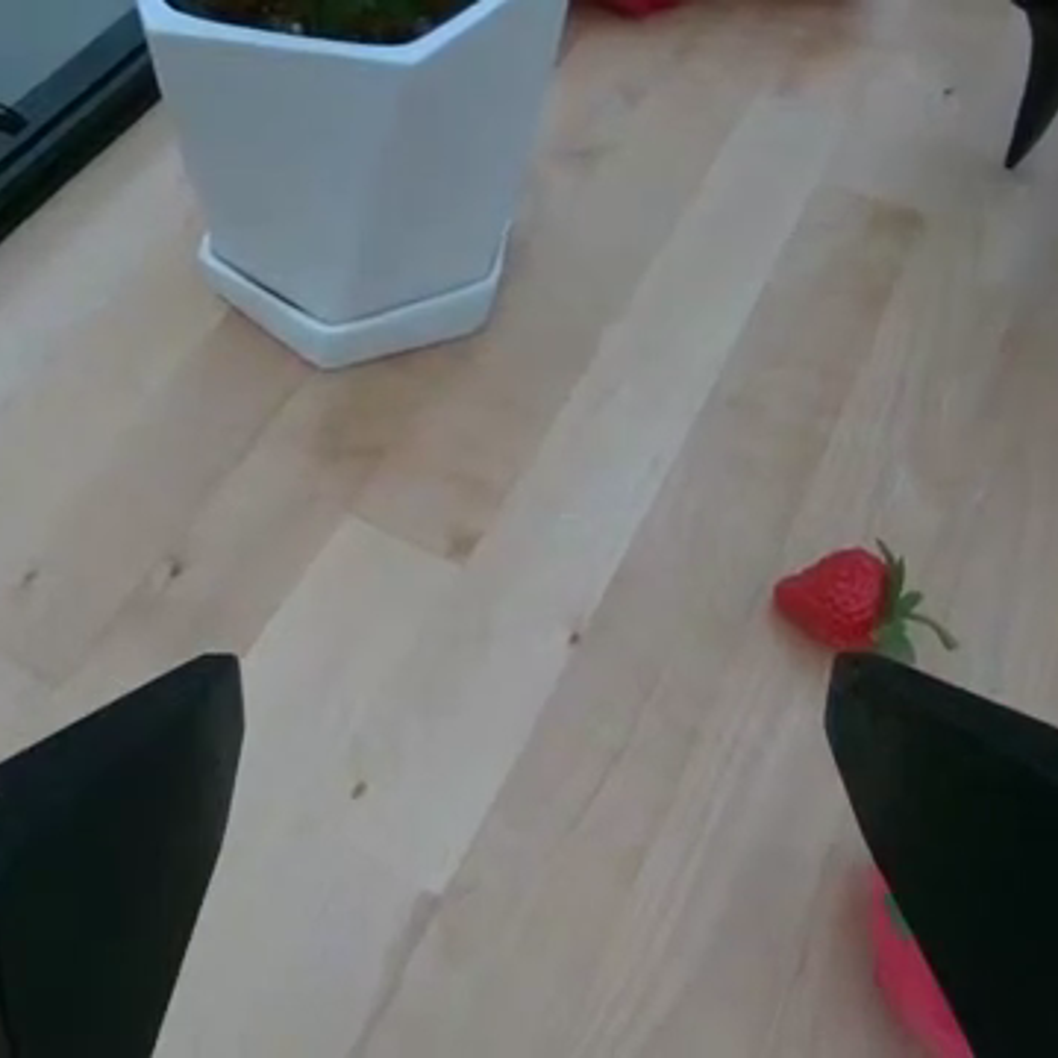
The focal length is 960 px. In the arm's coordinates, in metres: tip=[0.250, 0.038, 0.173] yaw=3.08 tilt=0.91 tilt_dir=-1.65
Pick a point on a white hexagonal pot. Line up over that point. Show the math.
White hexagonal pot: at (354, 142)
Where the gripper would land: (480, 955)
Offset right in the picture: about -0.041 m
Offset up in the picture: about 0.206 m
Picture right, in the arm's axes = (cos(yaw), sin(yaw)) = (cos(3.08), sin(3.08)) = (-0.998, 0.062)
Picture up, in the arm's axes = (-sin(yaw), cos(yaw)) = (-0.062, -0.998)
Move = offset right * picture right + offset up * picture up = -0.041 * (-0.998, 0.062) + 0.206 * (-0.062, -0.998) = (0.028, -0.208) m
Goal = tip + move = (0.250, 0.038) + (0.028, -0.208) = (0.278, -0.170) m
Distance to move = sqrt(0.028^2 + (-0.208)^2) = 0.210 m
Already lined up (within 0.02 m)? 0.210 >= 0.02, so no
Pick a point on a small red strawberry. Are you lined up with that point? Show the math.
Small red strawberry: at (844, 601)
Where the gripper would land: (480, 955)
Offset right in the picture: about 0.115 m
Offset up in the picture: about 0.100 m
Picture right, in the arm's axes = (cos(yaw), sin(yaw)) = (cos(3.08), sin(3.08)) = (-0.998, 0.062)
Picture up, in the arm's axes = (-sin(yaw), cos(yaw)) = (-0.062, -0.998)
Move = offset right * picture right + offset up * picture up = 0.115 * (-0.998, 0.062) + 0.100 * (-0.062, -0.998) = (-0.121, -0.093) m
Goal = tip + move = (0.250, 0.038) + (-0.121, -0.093) = (0.129, -0.055) m
Distance to move = sqrt((-0.121)^2 + (-0.093)^2) = 0.153 m
Lined up (within 0.02 m)? 0.153 >= 0.02, so no
